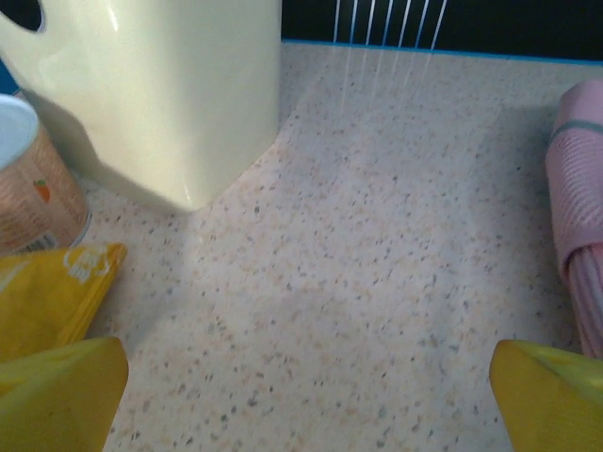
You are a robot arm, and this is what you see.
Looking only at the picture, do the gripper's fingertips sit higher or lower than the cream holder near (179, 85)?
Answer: Lower.
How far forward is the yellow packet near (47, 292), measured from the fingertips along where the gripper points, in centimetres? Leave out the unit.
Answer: 4.9
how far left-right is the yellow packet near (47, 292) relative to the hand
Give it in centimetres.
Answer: left 10.4
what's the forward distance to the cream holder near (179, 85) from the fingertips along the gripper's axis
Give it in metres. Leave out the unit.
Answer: 0.107
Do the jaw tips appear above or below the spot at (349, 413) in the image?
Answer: Above.
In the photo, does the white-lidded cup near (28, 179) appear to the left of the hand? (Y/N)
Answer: Y.
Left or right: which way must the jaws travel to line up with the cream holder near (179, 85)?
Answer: left
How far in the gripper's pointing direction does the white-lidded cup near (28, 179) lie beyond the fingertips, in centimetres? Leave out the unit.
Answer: 8.9
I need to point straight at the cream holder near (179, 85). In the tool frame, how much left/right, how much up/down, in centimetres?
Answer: left 5.8, then up 5.4
